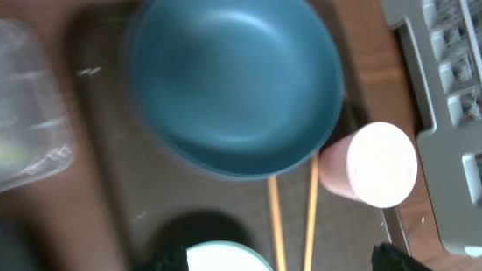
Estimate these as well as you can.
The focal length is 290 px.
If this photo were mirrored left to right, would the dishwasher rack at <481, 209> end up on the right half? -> No
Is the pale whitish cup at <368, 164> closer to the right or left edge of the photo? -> Right
